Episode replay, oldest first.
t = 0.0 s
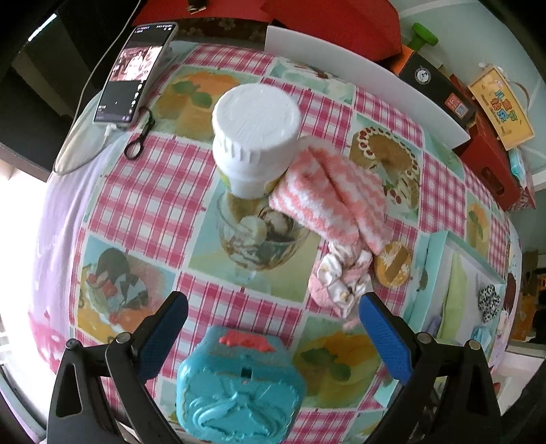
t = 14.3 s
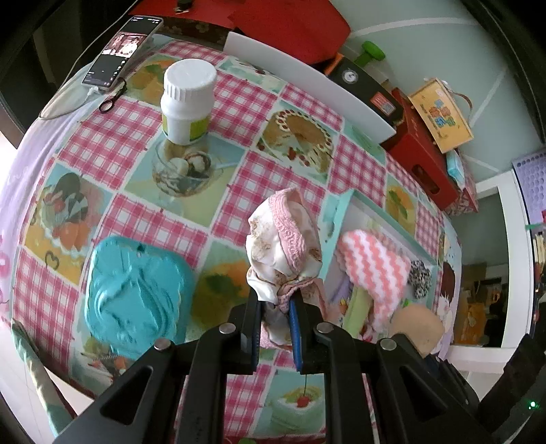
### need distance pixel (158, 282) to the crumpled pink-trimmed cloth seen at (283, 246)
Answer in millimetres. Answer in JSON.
{"estimate_mm": 87}

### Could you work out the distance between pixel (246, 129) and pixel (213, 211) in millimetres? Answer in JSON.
{"estimate_mm": 126}

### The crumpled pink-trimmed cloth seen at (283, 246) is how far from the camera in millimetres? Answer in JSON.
{"estimate_mm": 94}

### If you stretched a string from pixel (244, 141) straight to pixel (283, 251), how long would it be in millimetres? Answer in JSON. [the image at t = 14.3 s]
{"estimate_mm": 214}

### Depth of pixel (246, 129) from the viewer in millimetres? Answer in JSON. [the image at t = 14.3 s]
{"estimate_mm": 261}

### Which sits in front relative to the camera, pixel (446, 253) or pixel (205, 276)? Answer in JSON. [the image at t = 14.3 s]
{"estimate": "pixel (205, 276)"}

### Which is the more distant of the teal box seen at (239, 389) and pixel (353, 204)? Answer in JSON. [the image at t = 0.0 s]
{"estimate": "pixel (353, 204)"}

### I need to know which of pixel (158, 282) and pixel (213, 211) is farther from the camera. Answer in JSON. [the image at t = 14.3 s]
{"estimate": "pixel (213, 211)"}

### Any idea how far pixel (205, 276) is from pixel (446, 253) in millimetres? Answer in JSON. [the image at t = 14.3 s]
{"estimate_mm": 588}

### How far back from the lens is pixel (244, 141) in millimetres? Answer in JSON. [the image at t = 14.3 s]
{"estimate_mm": 257}

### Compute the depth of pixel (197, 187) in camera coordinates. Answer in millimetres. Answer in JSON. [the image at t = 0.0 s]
{"estimate_mm": 192}

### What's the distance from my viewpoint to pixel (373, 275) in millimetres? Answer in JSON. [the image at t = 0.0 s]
{"estimate_mm": 202}

